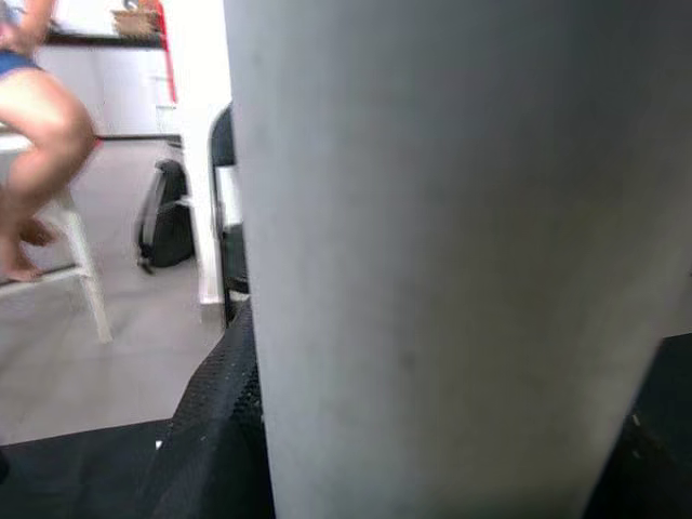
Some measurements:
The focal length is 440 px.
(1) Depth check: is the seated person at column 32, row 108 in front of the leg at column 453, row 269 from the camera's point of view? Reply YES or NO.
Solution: NO
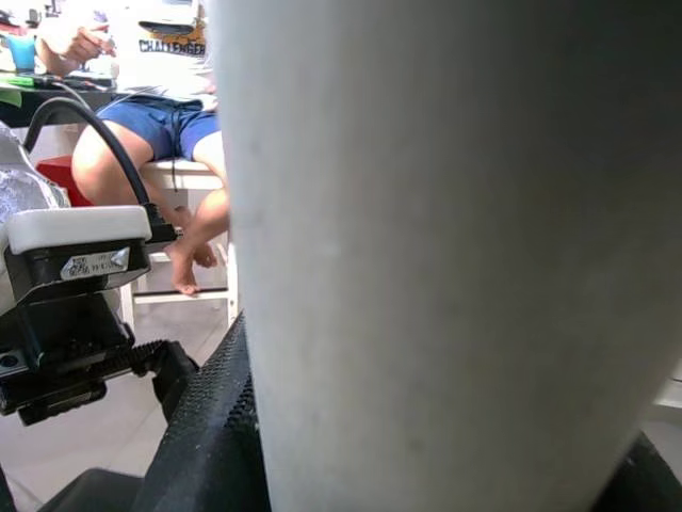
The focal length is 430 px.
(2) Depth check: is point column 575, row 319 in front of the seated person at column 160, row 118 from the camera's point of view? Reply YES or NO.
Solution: YES
